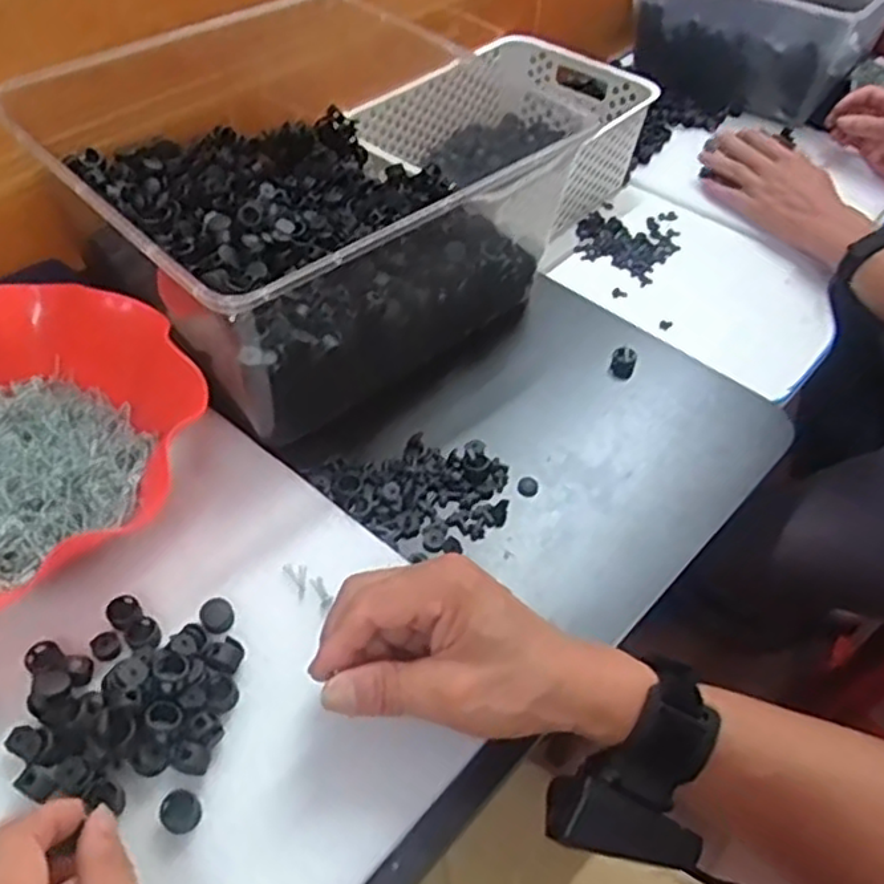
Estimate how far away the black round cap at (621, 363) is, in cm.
57.4
